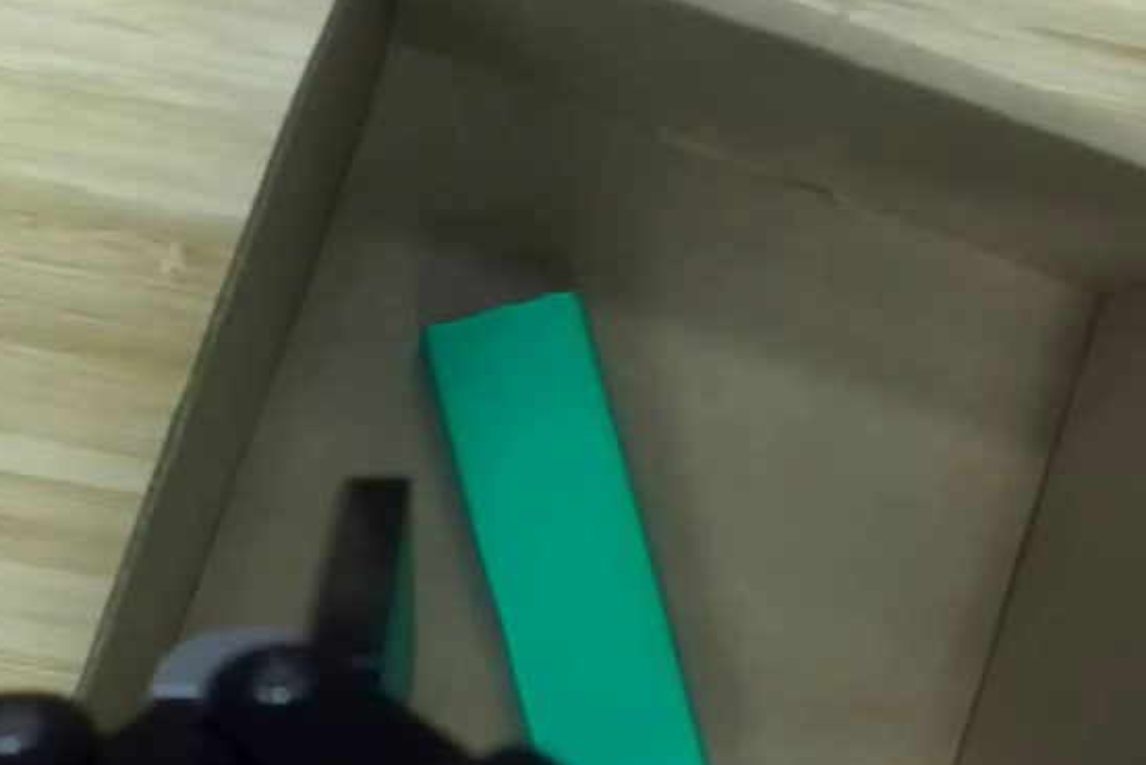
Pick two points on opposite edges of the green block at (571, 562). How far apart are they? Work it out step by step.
True size ~ 2.8 cm
Edge pixels: (488, 585), (648, 541)
Size in the image = sqrt((648 - 488)**2 + (585 - 541)**2) = 166 px
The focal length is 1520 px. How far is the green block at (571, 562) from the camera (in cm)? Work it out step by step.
Distance = focal length * true size / size in the image = 1520 * 2.8 / 166 = 25.6 cm
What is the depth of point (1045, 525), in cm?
27.9
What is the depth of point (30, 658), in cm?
26.6
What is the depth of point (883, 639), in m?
0.280
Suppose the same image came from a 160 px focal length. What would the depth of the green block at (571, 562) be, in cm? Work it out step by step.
Distance = focal length * true size / size in the image = 160 * 2.8 / 166 = 2.7 cm
